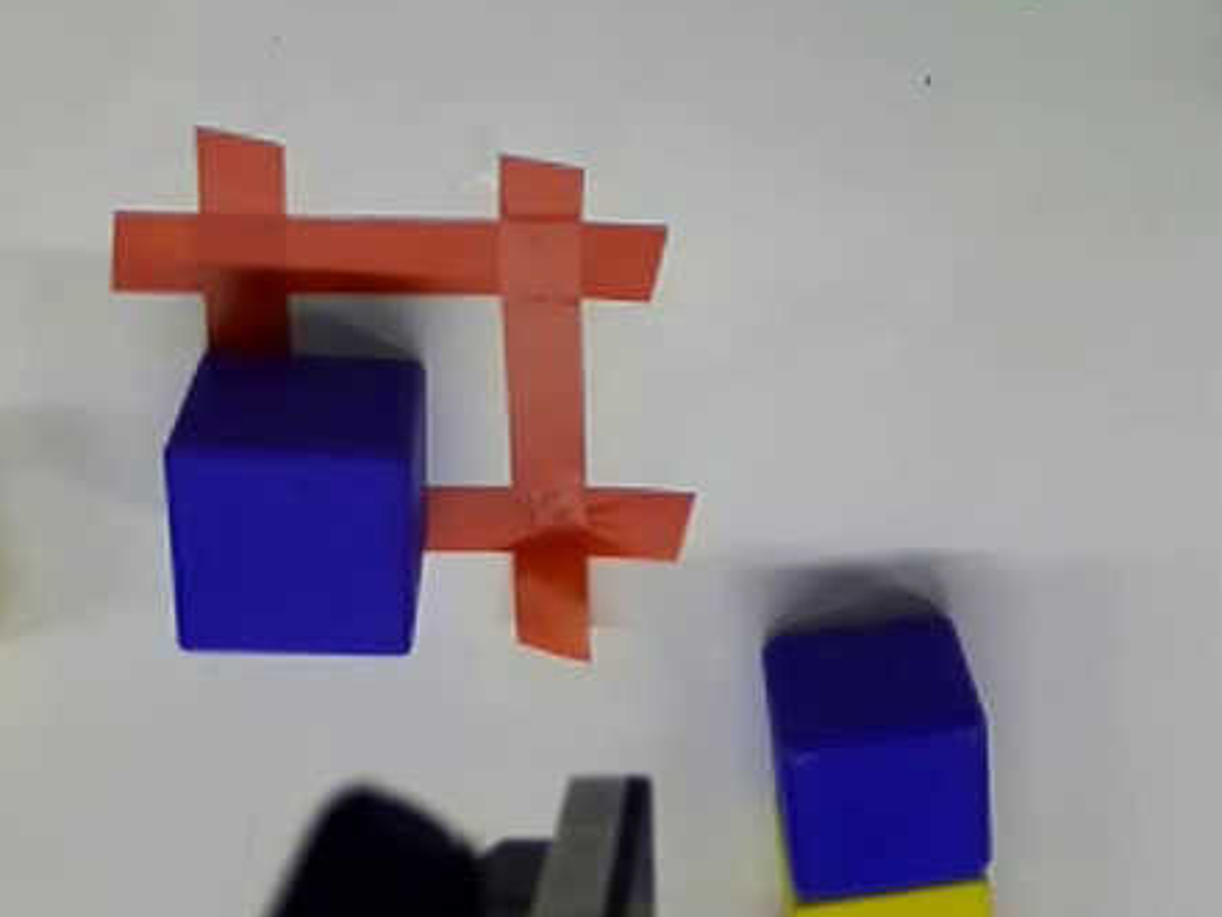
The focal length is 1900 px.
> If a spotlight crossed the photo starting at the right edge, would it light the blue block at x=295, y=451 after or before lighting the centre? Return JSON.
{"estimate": "after"}
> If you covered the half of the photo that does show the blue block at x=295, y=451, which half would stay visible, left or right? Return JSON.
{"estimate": "right"}
